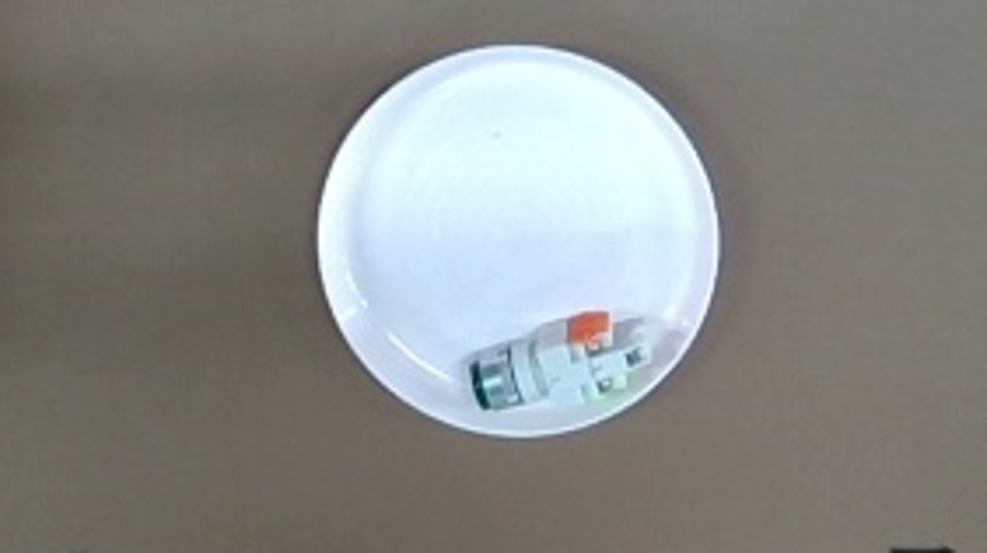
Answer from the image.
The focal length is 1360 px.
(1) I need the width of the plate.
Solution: around 7.3 inches
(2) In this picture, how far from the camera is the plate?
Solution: around 25.0 inches
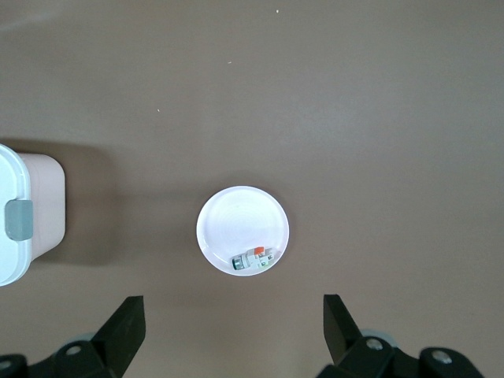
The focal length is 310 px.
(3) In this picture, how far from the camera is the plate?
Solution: around 24.4 inches
